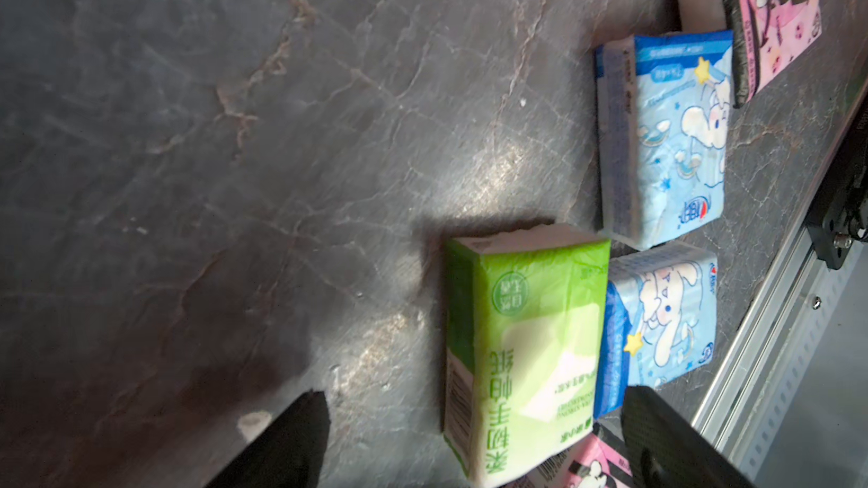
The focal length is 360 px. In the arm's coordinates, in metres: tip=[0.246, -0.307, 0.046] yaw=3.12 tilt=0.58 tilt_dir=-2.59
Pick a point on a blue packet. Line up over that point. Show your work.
Blue packet: at (658, 323)
Going straight down, the gripper lands at: (427, 340)
Gap right in the picture ≈ 0.088 m
Gap up in the picture ≈ -0.003 m
Picture right, in the arm's axes = (cos(yaw), sin(yaw)) = (cos(3.12), sin(3.12)) = (-1.000, 0.022)
Picture up, in the arm's axes = (-sin(yaw), cos(yaw)) = (-0.022, -1.000)
Move = gap right × picture right + gap up × picture up = 0.088 × (-1.000, 0.022) + (-0.003) × (-0.022, -1.000) = (-0.088, 0.005) m
Goal = tip + move = (0.246, -0.307) + (-0.088, 0.005) = (0.158, -0.302) m
Distance to move = √((-0.088)² + 0.005²) = 0.088 m
Lined up already (within 0.02 m)? 0.088 ≥ 0.02, so no
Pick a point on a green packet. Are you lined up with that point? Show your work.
Green packet: at (527, 357)
Going straight down, the gripper lands at: (427, 340)
Gap right in the picture ≈ 0.022 m
Gap up in the picture ≈ 0.002 m
Picture right, in the arm's axes = (cos(yaw), sin(yaw)) = (cos(3.12), sin(3.12)) = (-1.000, 0.022)
Picture up, in the arm's axes = (-sin(yaw), cos(yaw)) = (-0.022, -1.000)
Move = gap right × picture right + gap up × picture up = 0.022 × (-1.000, 0.022) + 0.002 × (-0.022, -1.000) = (-0.022, -0.002) m
Goal = tip + move = (0.246, -0.307) + (-0.022, -0.002) = (0.224, -0.309) m
Distance to move = √((-0.022)² + (-0.002)²) = 0.022 m
Lined up (within 0.02 m)? 0.022 ≥ 0.02, so no
